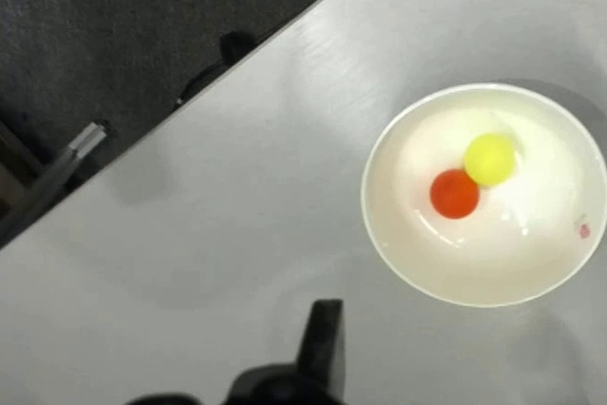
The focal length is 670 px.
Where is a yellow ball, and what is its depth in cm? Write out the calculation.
Location: (490, 159)
Edge pixels: (487, 133), (491, 186)
Size in the image = √((491 − 487)² + (186 − 133)²) = 53 px
Actual size ≈ 4.0 cm
Depth = focal length × actual size / size in the image = 670 × 4.0 / 53 = 50.6 cm
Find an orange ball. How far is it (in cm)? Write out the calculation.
Location: (454, 195)
Edge pixels: (436, 177), (471, 212)
Size in the image = √((471 − 436)² + (212 − 177)²) = 49 px
Actual size ≈ 3.9 cm
Depth = focal length × actual size / size in the image = 670 × 3.9 / 49 = 53.3 cm
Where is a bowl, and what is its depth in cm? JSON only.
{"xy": [474, 278], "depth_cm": 53.3}
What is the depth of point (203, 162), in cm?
57.5
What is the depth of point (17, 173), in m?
1.414
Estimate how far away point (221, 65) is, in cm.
130.7
